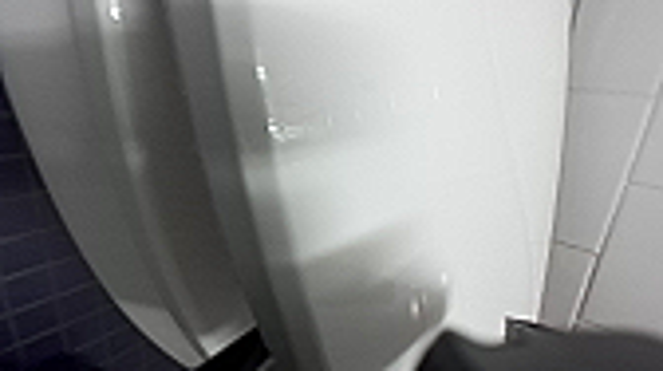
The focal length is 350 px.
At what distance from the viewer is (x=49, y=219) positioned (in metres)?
0.47

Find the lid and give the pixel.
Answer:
(396, 148)

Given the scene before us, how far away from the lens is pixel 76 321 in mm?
531

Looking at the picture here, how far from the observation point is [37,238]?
47.0 centimetres

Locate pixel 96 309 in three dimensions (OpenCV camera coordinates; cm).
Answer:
(-36.0, 17.9, 55.1)

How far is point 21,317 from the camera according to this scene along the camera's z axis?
475 mm

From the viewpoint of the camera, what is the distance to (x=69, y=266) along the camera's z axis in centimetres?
50.7

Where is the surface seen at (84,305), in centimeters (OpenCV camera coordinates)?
(-36.9, 16.8, 53.5)

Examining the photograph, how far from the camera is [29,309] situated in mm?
480

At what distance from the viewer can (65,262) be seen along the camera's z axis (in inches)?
19.78

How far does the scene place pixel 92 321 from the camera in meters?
0.55
